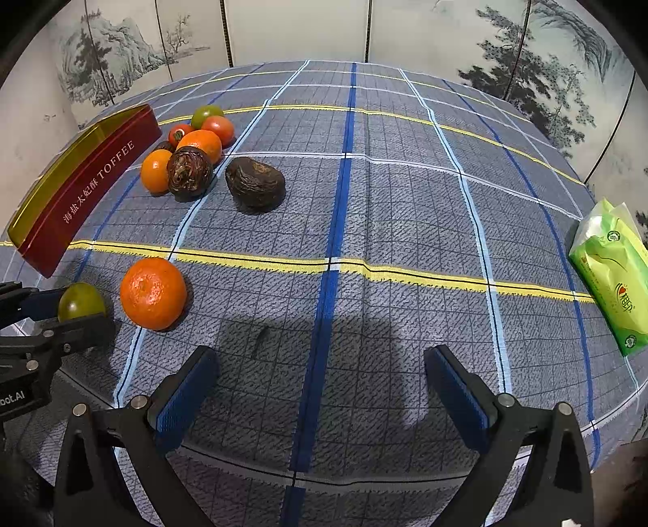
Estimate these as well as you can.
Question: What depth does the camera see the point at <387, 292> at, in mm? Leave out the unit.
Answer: 128

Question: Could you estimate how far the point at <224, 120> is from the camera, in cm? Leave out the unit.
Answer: 18.8

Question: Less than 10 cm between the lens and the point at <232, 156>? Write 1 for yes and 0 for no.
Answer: 0

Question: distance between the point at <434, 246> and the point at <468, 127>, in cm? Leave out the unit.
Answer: 24.2

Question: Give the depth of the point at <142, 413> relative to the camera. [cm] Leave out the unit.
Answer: 5.4

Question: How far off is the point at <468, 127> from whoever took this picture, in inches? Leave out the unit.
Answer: 9.7

